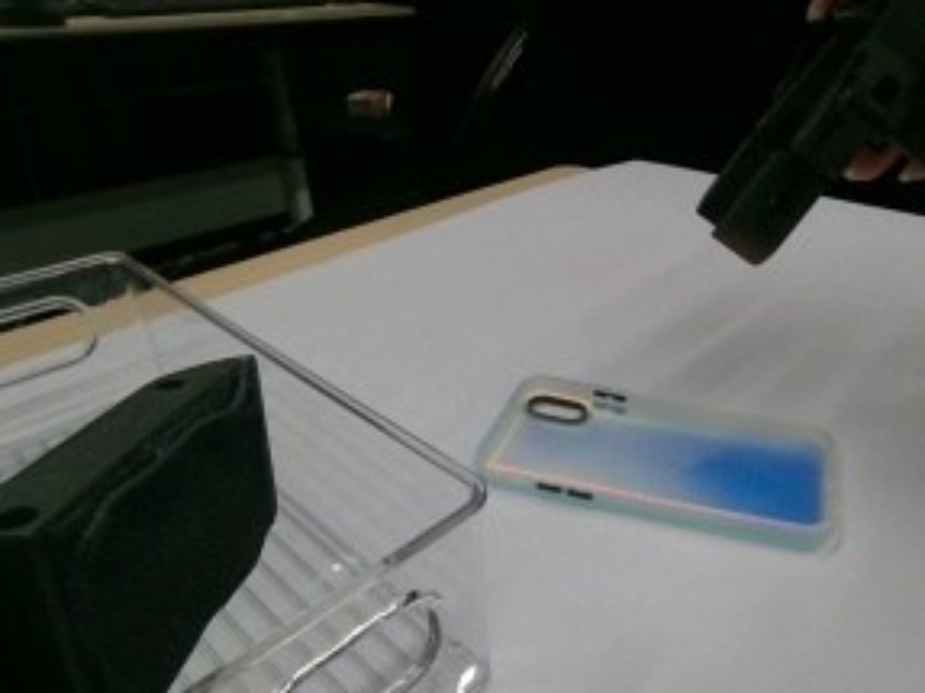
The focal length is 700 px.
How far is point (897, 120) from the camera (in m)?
0.239
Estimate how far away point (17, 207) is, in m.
1.397
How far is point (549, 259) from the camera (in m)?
0.515
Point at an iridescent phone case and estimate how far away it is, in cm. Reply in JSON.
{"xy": [588, 446], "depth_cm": 32.0}
